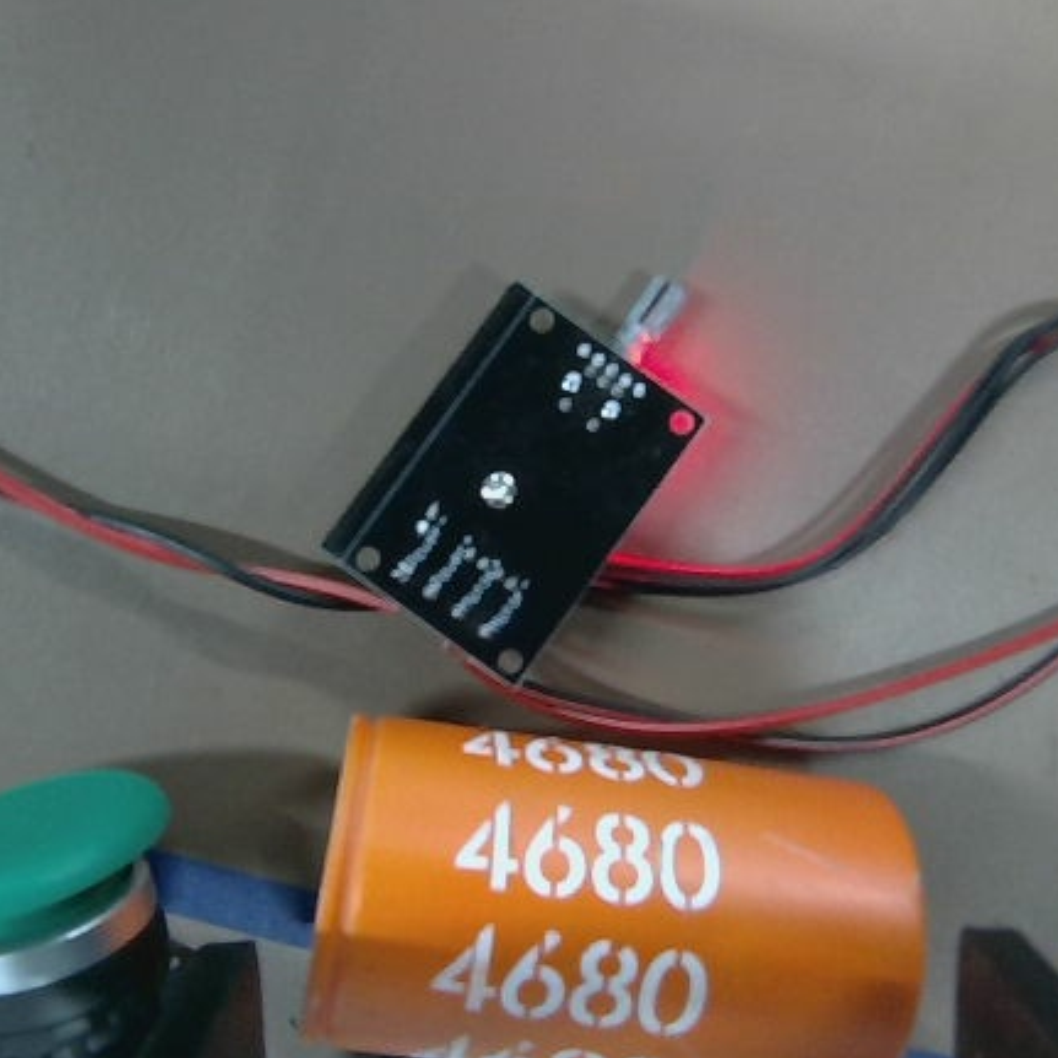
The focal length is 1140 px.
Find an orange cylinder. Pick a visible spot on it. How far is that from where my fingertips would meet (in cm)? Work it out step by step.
Where the fingertips would meet: pixel (597, 961), depth ≈ 16.0 cm
Orange cylinder: pixel (543, 904), depth ≈ 14.4 cm
Ahead = object depth − fingertip depth = 14.4 − 16.0 = -1.6 cm
Right of the fingertips ≈ -0.8 cm
Down from the fingertips ≈ -1.3 cm
Straight-line distance = √(ahead² + right² + down²) = √((-1.6)² + (-0.8)² + (-1.3)²) = 2.2 cm
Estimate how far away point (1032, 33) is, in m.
0.18
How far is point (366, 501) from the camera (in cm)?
16.8
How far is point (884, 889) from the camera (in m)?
0.15
